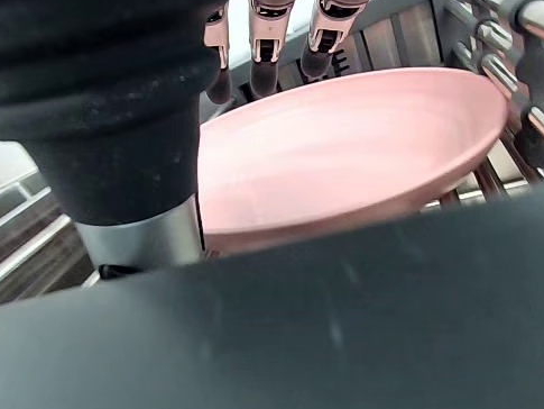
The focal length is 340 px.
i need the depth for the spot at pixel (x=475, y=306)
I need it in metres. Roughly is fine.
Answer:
0.04
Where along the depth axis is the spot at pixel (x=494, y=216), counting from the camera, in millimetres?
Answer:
47
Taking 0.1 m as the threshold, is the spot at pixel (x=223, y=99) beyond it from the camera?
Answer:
Yep.
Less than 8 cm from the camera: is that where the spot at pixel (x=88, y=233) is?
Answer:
Yep.
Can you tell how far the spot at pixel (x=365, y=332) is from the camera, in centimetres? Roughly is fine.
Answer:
4
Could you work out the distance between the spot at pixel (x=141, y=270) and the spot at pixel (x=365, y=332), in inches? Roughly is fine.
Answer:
2
